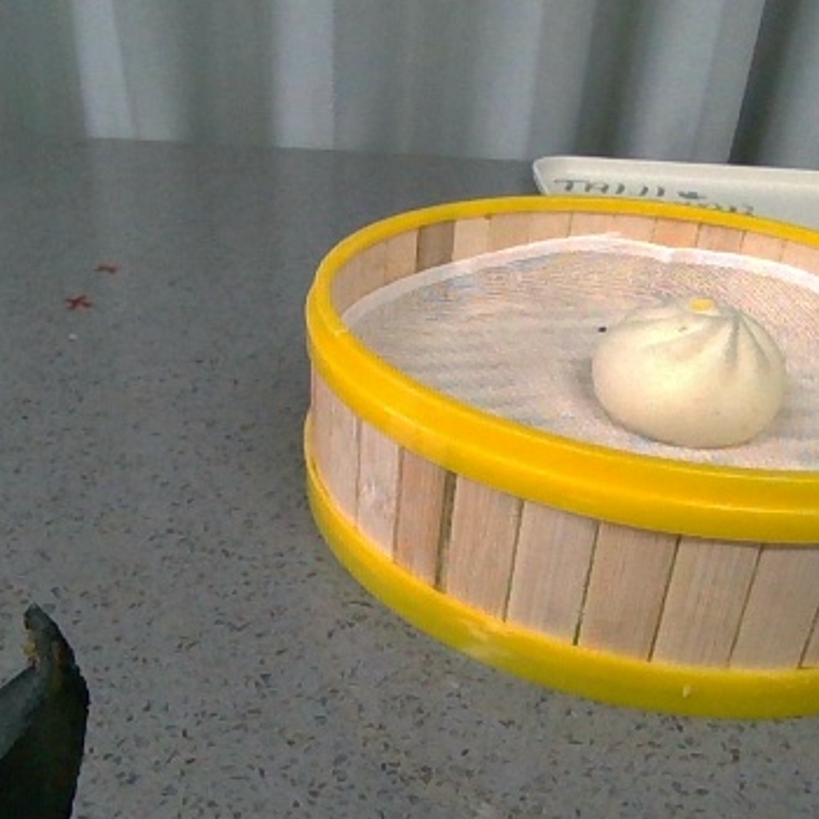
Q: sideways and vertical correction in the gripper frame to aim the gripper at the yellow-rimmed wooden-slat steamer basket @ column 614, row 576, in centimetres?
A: Right 4.2 centimetres and down 5.1 centimetres.
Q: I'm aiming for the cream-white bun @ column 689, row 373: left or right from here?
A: Right.
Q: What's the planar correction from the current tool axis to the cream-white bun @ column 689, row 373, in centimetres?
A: Right 8.0 centimetres and down 3.7 centimetres.
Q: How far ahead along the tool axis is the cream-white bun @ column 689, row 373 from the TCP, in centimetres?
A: 17.2 centimetres.
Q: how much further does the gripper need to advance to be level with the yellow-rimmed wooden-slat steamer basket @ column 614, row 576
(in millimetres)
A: 92 millimetres.
